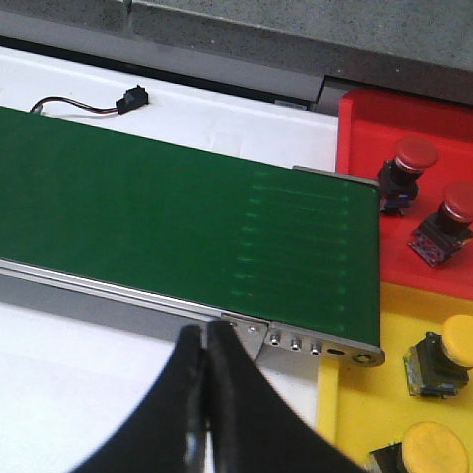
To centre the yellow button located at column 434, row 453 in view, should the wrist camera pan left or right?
Right.
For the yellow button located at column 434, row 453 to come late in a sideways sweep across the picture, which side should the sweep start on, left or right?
Left.
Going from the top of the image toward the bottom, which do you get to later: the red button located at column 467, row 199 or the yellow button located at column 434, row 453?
The yellow button.
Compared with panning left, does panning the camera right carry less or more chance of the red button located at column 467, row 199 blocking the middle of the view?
More.
